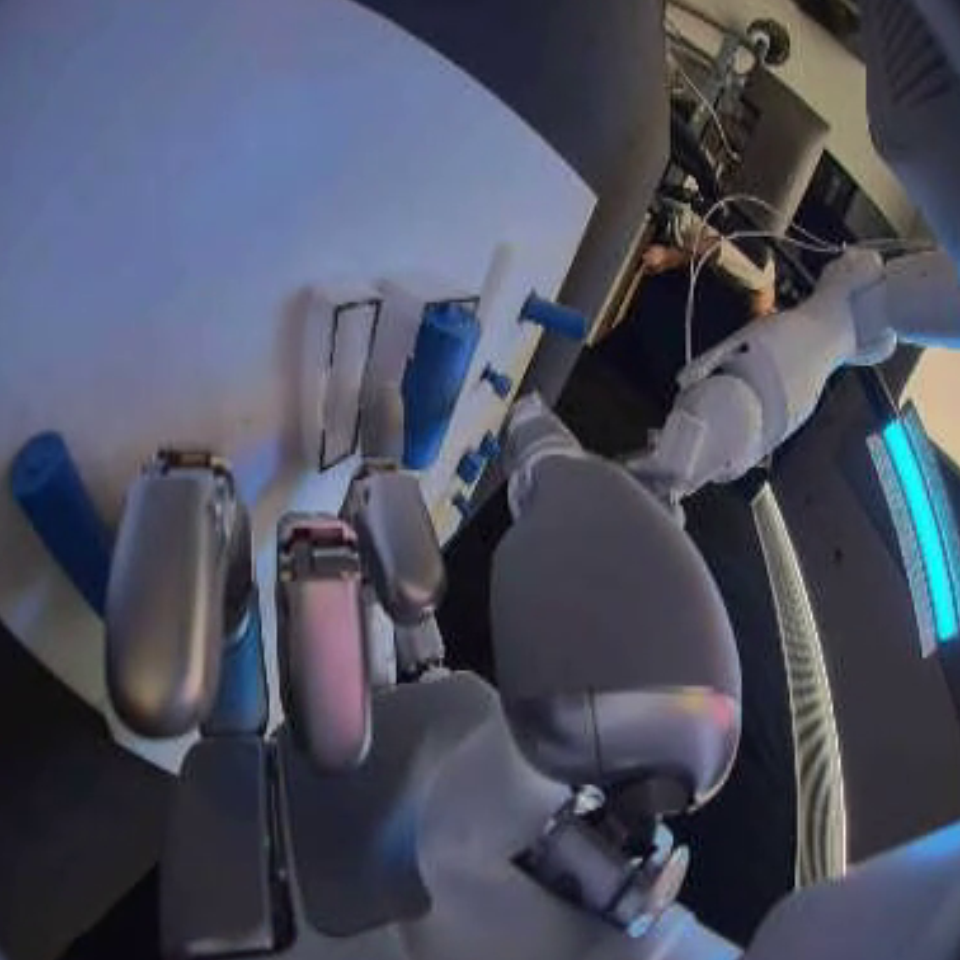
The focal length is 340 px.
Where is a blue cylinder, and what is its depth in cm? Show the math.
Location: (440, 379)
Endpoints: (403, 373), (459, 390)
Size in pixels = √((459 - 403)² + (390 - 373)²) = 59 px
Physical size ≈ 2.2 cm
Depth = focal length · physical size / size in pixels = 340 · 2.2 / 59 = 12.7 cm
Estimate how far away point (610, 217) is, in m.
0.310
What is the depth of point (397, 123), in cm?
7.6
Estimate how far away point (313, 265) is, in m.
0.084
